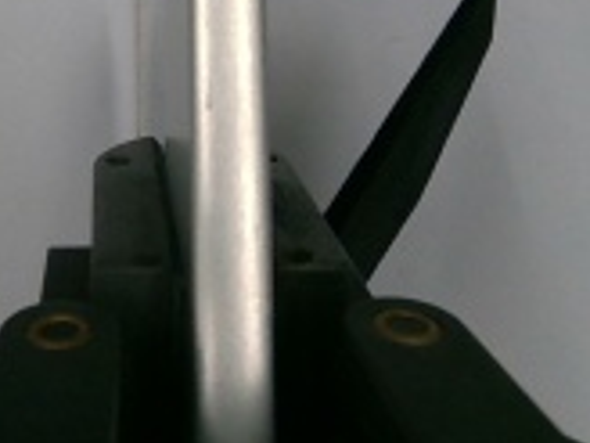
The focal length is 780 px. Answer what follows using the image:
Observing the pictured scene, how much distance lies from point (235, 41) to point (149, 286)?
26 millimetres

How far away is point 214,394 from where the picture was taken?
7.1 cm

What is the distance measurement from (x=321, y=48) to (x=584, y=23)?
0.278 ft

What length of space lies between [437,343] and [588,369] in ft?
0.693

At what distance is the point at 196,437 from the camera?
71mm

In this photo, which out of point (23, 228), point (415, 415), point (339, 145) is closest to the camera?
point (415, 415)

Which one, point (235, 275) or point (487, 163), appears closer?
point (235, 275)

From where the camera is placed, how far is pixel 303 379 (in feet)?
0.267

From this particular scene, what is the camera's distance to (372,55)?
0.257 m

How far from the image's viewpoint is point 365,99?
10.09 inches

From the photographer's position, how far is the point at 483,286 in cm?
26.4

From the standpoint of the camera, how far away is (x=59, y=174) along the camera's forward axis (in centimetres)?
23.6

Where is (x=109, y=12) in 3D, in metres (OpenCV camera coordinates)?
(-0.058, -0.066, 0.240)

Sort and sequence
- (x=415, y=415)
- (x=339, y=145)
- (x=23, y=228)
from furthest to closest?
(x=339, y=145) → (x=23, y=228) → (x=415, y=415)

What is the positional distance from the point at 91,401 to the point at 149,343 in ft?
0.051

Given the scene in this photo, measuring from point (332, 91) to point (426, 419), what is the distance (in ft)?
0.645

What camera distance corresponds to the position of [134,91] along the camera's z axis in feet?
0.789

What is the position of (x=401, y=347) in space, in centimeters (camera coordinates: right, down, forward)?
(0.9, 1.1, 7.5)

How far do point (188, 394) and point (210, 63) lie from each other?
0.030 m

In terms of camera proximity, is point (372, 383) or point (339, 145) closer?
point (372, 383)

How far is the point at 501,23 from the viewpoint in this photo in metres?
0.265

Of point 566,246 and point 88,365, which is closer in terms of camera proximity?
point 88,365

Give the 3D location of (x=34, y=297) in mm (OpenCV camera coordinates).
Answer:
(-80, 24, 235)
